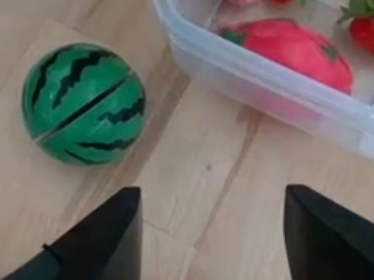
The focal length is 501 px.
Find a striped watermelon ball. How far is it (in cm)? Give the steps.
Position in the image: (82, 105)
Endpoints: (22, 104), (145, 104)
Size in pixels = 145 - 22 = 123 px
Physical size ≈ 5.8 cm
Depth = focal length * physical size / size in pixels = 501 * 5.8 / 123 = 23.6 cm
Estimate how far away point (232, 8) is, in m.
0.30
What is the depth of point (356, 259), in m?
0.07
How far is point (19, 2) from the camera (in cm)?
30.2
